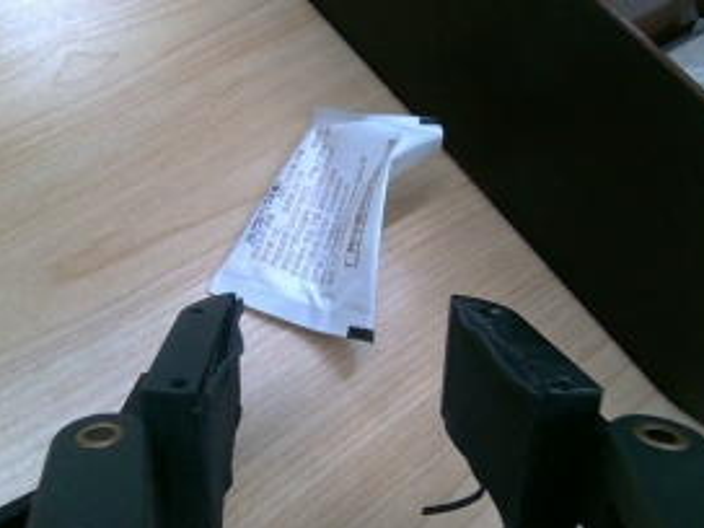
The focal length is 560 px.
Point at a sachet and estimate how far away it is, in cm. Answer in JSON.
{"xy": [324, 221], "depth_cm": 15.3}
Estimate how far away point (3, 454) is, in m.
0.127
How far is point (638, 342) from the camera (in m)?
0.153
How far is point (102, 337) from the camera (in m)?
0.140
